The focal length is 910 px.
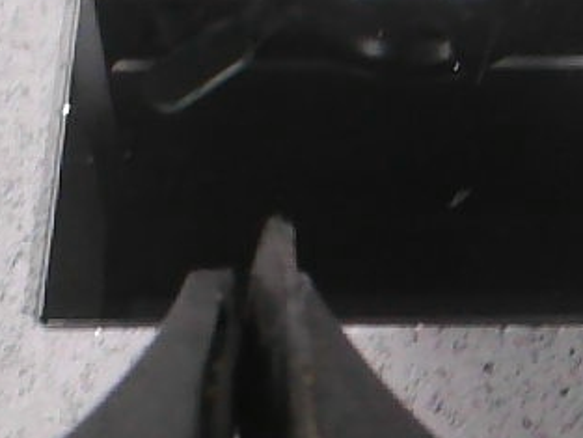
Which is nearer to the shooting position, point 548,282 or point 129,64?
point 548,282

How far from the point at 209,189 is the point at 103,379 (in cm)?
7.7

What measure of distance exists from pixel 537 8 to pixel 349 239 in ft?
0.456

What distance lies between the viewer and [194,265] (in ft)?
1.042

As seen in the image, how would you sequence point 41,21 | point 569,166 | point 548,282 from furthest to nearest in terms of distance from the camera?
1. point 41,21
2. point 569,166
3. point 548,282

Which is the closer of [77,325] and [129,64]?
[77,325]

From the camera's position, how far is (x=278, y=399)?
0.322 ft

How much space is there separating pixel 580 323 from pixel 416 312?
0.181 ft

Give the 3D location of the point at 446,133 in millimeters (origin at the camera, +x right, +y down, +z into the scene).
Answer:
(59, -33, 349)

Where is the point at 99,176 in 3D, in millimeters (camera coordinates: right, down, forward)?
(-70, -16, 333)

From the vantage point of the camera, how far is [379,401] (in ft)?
0.299

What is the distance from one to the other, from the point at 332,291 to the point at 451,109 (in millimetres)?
92

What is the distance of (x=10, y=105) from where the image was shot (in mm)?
348

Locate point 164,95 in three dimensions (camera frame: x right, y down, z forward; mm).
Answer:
(-49, -48, 351)

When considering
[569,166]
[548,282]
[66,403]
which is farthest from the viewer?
[569,166]

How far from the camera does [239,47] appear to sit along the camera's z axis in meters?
0.365

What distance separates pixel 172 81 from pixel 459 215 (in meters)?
0.121

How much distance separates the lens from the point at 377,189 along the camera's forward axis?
33.5 centimetres

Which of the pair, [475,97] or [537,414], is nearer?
[537,414]

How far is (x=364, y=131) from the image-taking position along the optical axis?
34.7cm

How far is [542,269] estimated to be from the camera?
12.73 inches

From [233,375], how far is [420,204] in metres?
0.227

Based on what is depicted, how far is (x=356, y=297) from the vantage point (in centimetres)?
31.5
